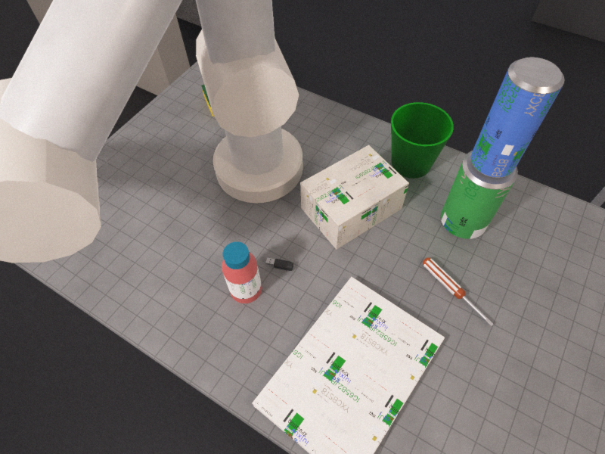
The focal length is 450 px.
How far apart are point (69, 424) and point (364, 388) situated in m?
0.957

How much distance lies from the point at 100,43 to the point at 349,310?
0.393 metres

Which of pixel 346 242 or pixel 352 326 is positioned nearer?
pixel 352 326

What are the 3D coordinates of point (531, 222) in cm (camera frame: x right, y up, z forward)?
(33.0, 0.7, 64.8)

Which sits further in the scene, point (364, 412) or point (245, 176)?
point (245, 176)

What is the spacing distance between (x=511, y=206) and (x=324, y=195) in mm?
286

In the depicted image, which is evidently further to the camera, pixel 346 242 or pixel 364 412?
pixel 346 242

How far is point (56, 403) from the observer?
3.801 feet

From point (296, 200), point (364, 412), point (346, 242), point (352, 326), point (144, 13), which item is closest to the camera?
point (144, 13)

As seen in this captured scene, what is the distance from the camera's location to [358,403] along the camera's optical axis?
0.503m

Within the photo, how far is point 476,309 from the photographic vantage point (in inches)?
22.31

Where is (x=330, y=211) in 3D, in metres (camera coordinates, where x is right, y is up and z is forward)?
(0.036, 0.020, 0.588)

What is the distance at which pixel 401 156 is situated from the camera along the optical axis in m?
0.657

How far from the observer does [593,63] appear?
1.857m

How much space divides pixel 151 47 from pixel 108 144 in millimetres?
424

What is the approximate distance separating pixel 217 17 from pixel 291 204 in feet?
0.950

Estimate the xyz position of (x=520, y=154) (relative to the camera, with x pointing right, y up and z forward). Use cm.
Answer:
(24.6, 8.1, 50.5)

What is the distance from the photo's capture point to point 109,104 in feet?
1.183

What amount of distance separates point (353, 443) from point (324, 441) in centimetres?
3.1

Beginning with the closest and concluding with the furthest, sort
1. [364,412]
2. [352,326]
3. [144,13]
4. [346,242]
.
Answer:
[144,13] → [364,412] → [352,326] → [346,242]

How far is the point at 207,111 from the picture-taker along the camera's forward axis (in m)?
0.786

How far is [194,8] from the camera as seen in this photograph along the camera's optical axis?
1.979 m

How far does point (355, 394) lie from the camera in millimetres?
508
